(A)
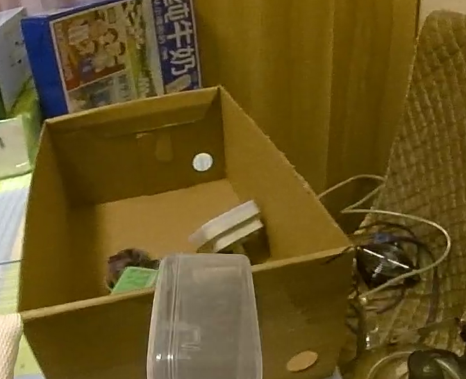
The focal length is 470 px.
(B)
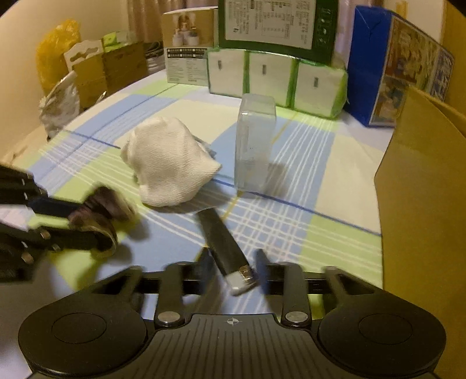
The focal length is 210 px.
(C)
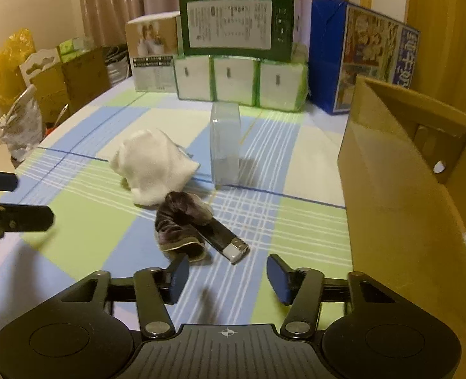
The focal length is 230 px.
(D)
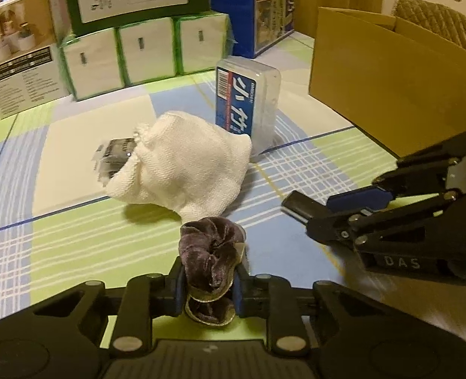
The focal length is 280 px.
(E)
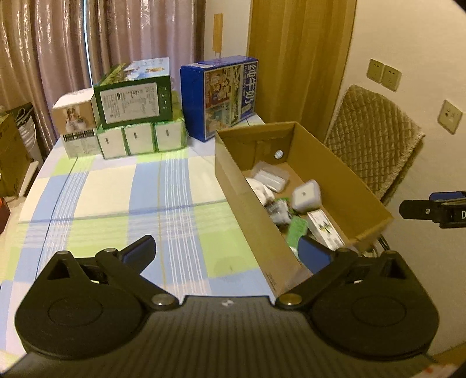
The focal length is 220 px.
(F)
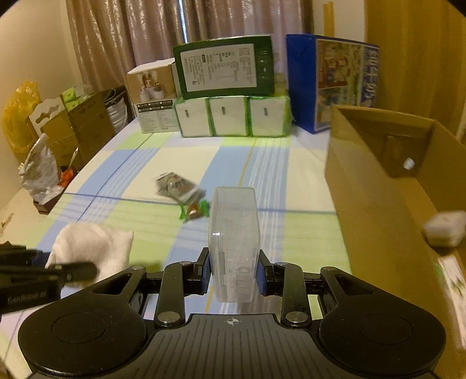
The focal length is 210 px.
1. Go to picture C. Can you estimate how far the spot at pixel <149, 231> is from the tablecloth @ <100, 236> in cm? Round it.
The straight-line distance between the tablecloth @ <100, 236> and the spot at pixel <149, 231> is 6 cm.
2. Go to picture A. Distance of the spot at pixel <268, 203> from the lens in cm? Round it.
From the lens, the spot at pixel <268, 203> is about 47 cm away.
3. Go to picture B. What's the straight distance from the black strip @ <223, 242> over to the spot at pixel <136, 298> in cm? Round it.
The vector from the black strip @ <223, 242> to the spot at pixel <136, 298> has a length of 10 cm.
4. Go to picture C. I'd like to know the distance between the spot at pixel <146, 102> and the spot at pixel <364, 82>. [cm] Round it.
Straight-line distance, the spot at pixel <146, 102> to the spot at pixel <364, 82>: 43 cm.
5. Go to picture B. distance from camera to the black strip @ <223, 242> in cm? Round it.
The distance between the camera and the black strip @ <223, 242> comes out to 17 cm.
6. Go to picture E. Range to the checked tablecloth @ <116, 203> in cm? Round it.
The z-distance from the camera to the checked tablecloth @ <116, 203> is 46 cm.
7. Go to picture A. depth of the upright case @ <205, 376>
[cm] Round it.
The camera is separated from the upright case @ <205, 376> by 10 cm.
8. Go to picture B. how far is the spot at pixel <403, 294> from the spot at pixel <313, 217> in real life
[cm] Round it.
The distance from the spot at pixel <313, 217> to the spot at pixel <403, 294> is 11 cm.
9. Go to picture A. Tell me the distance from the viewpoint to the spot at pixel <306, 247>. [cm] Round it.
From where the picture was taken, the spot at pixel <306, 247> is about 38 cm away.
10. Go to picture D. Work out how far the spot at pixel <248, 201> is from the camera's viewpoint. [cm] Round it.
From where the picture was taken, the spot at pixel <248, 201> is about 23 cm away.
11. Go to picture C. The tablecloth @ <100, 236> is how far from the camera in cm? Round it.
The tablecloth @ <100, 236> appears at a camera distance of 23 cm.
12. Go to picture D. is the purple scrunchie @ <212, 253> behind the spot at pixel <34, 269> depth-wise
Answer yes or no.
no
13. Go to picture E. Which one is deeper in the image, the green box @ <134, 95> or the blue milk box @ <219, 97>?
Ranking the blue milk box @ <219, 97> and the green box @ <134, 95> by depth, the farther comes out as the blue milk box.
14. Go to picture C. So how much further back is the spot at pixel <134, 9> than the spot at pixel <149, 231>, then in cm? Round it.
The spot at pixel <134, 9> is more remote from the camera than the spot at pixel <149, 231> by 90 cm.
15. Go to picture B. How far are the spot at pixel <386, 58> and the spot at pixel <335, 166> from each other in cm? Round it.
The spot at pixel <386, 58> and the spot at pixel <335, 166> are 22 cm apart.
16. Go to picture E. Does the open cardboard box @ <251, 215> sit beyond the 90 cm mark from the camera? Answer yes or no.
no
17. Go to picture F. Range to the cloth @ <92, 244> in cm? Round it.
The scene depth at the cloth @ <92, 244> is 19 cm.
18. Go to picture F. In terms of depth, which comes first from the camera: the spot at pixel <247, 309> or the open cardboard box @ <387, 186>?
In the depth comparison of the spot at pixel <247, 309> and the open cardboard box @ <387, 186>, the closer one is the open cardboard box @ <387, 186>.
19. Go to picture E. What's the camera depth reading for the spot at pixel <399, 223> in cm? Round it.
The estimated depth of the spot at pixel <399, 223> from the camera is 70 cm.
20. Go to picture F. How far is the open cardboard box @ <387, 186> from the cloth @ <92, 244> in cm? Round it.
The segment joining the open cardboard box @ <387, 186> and the cloth @ <92, 244> has a length of 27 cm.
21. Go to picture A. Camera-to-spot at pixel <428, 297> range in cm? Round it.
The scene depth at the spot at pixel <428, 297> is 87 cm.
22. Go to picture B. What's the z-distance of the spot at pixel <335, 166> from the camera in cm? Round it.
The spot at pixel <335, 166> sits 25 cm from the camera.
